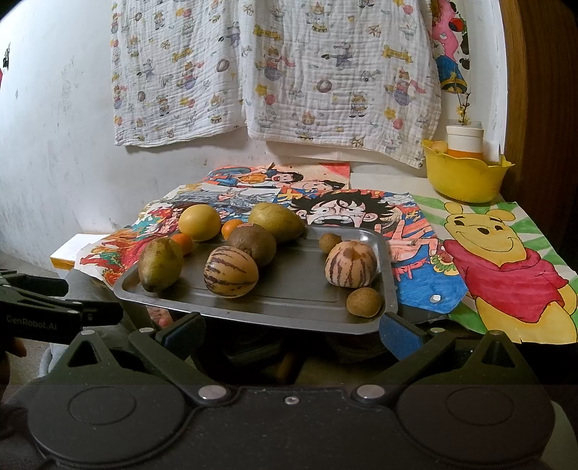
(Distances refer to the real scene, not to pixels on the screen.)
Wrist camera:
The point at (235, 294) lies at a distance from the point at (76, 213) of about 1298 mm.
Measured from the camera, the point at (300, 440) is 41 mm away.
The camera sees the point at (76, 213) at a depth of 1019 mm.
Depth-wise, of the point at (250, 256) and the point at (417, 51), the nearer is the point at (250, 256).
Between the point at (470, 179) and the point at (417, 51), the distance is 309 mm.
